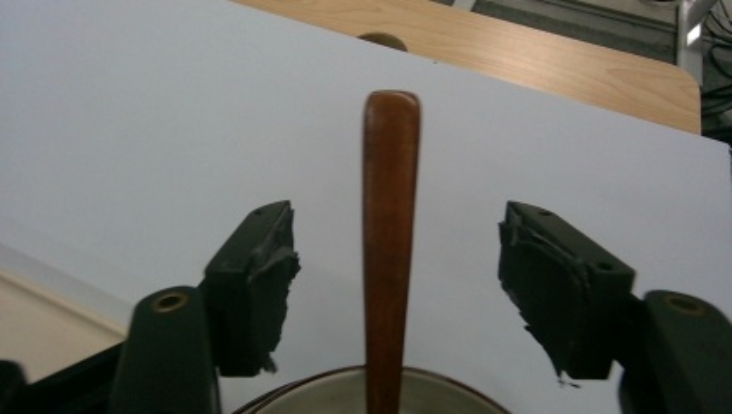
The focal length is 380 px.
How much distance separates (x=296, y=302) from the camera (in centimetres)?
18.9

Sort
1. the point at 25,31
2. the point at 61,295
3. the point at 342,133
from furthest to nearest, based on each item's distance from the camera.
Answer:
1. the point at 25,31
2. the point at 342,133
3. the point at 61,295

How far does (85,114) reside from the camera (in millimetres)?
246

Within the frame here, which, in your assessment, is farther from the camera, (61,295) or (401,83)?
(401,83)

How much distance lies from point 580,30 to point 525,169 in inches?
46.59

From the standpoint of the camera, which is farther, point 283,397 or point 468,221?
point 468,221

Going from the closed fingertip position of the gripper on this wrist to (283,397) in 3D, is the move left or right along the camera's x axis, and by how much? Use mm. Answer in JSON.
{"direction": "left", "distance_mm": 32}

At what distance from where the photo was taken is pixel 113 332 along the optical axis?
0.578ft

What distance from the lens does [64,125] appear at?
24.1cm

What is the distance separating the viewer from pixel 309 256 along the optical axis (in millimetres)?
202

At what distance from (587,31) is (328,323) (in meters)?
1.312

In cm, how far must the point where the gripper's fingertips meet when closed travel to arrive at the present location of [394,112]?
3.5

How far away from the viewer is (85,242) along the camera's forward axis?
0.203 m

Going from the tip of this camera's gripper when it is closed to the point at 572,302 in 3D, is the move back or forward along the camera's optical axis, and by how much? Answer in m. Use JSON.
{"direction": "back", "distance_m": 0.041}

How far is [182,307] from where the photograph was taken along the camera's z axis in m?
0.065

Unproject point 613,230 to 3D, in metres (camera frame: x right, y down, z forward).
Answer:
(0.140, 0.013, 0.211)

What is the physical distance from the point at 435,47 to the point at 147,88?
0.714 feet

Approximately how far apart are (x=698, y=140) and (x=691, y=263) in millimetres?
88

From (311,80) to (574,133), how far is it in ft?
0.583

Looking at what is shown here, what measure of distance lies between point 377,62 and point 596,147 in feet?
0.510

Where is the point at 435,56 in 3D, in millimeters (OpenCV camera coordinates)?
(56, -120, 298)

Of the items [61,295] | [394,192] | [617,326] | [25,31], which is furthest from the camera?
[25,31]

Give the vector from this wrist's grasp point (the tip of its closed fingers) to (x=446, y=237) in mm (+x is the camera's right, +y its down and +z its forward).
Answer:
(36, 10, 96)

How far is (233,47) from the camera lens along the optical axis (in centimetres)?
27.7

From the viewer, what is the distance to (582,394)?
0.173 meters

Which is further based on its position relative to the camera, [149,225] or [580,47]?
[580,47]

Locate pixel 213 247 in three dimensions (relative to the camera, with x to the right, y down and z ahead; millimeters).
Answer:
(-82, 22, 203)
